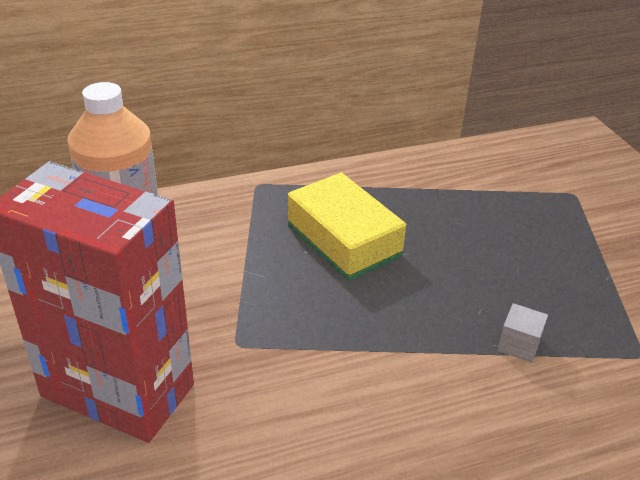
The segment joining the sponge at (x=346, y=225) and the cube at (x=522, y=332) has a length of 17.1 cm.
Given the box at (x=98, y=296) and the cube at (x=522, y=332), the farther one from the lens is the cube.
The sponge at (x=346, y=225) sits 65.6 cm from the camera.
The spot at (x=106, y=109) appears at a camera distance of 61.8 cm.
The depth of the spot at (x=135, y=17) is 94.7 cm.
